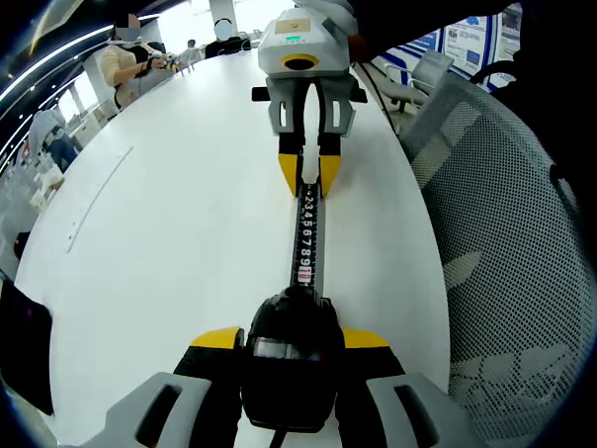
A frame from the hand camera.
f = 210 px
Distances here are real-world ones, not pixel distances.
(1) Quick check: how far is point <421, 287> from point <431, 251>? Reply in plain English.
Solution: Estimated: 4.5 centimeters.
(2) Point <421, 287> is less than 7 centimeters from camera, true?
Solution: no
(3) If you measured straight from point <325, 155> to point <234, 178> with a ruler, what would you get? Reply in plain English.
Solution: Approximately 12.4 centimeters.
